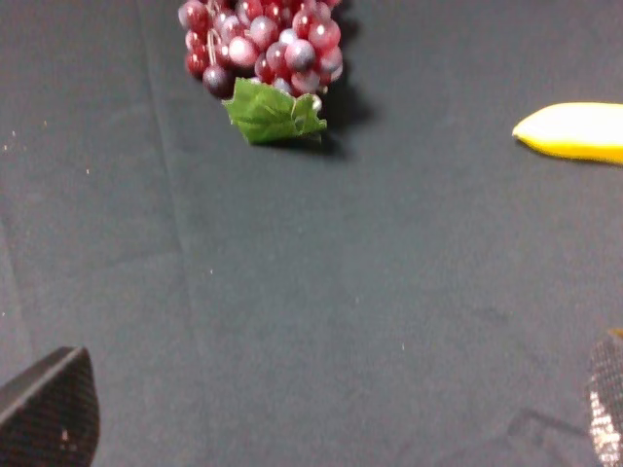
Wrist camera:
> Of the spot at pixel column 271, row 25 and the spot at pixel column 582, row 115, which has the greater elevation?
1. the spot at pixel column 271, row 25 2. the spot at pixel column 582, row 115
1. the spot at pixel column 271, row 25
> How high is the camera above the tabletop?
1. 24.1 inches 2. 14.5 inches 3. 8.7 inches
2. 14.5 inches
